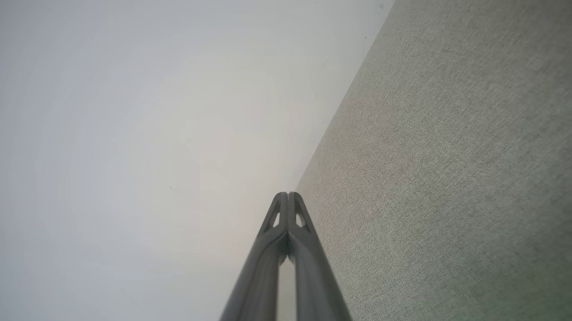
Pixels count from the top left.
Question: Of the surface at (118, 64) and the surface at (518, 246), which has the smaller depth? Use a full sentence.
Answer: Of the surface at (118, 64) and the surface at (518, 246), the one in front from the camera's view is the surface at (518, 246).

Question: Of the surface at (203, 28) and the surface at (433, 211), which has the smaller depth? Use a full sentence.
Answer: Of the surface at (203, 28) and the surface at (433, 211), the one in front from the camera's view is the surface at (433, 211).

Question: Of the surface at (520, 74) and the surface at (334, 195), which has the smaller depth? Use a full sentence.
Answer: Of the surface at (520, 74) and the surface at (334, 195), the one in front from the camera's view is the surface at (520, 74).

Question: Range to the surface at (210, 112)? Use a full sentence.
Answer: Seen from the camera, the surface at (210, 112) lies at a depth of 50.1 centimeters.

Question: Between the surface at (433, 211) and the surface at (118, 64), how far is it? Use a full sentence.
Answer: The 3D distance between the surface at (118, 64) and the surface at (433, 211) comes to 57.8 centimeters.

